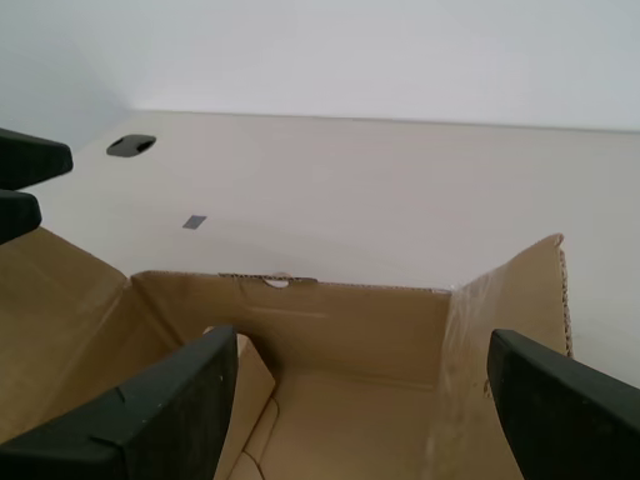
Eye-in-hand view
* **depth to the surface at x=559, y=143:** 501 mm
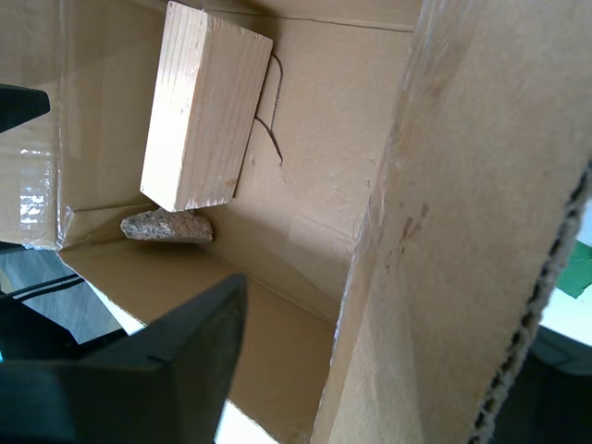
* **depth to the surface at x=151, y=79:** 271 mm
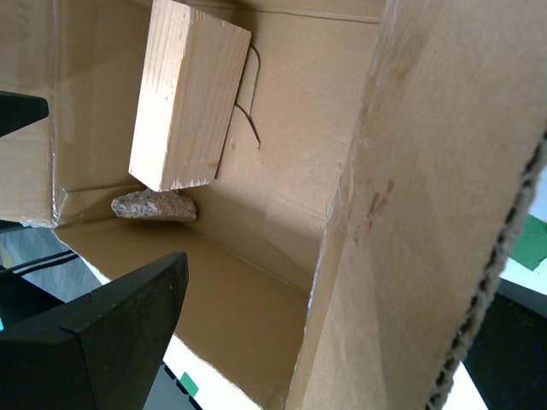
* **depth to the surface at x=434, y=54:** 61 mm
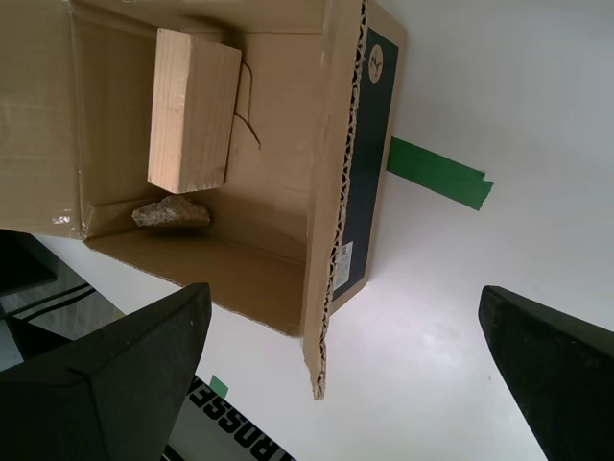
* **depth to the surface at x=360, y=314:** 327 mm
